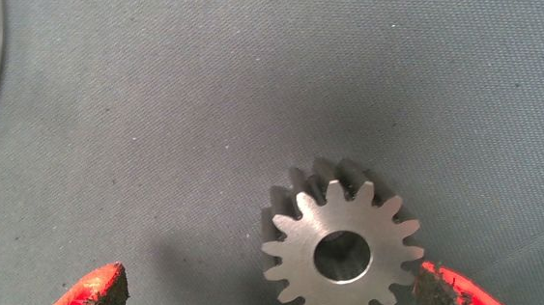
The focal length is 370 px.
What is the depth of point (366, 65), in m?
0.107
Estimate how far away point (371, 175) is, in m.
0.114
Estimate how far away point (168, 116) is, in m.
0.114
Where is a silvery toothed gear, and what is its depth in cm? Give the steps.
Location: (338, 250)
Endpoints: (294, 299), (380, 184)
Apparent span = sqrt((380 - 294)^2 + (299 - 184)^2) = 144 px
Real span ≈ 4.1 cm
Depth = focal length * real span / apparent span = 370 * 4.1 / 144 = 10.5 cm
